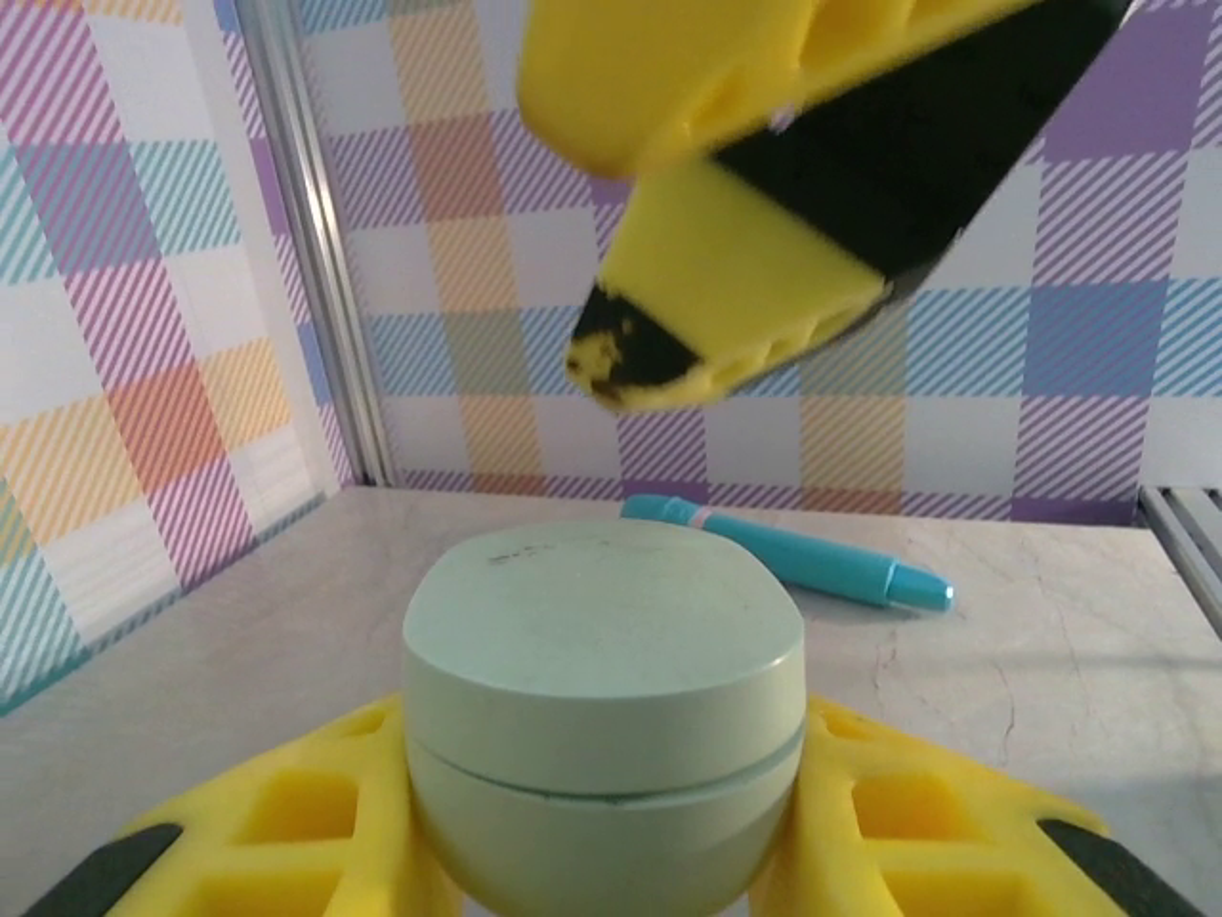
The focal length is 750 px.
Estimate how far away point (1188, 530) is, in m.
0.527
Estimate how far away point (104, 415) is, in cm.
57.2
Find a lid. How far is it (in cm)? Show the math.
Position in the image: (608, 658)
Edges: (405, 657), (802, 657)
Size in the image = 802 - 405 = 397 px
True size ≈ 3.4 cm
Distance from the camera = focal length * true size / size in the image = 750 * 3.4 / 397 = 6.4 cm
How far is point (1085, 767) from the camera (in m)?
0.348
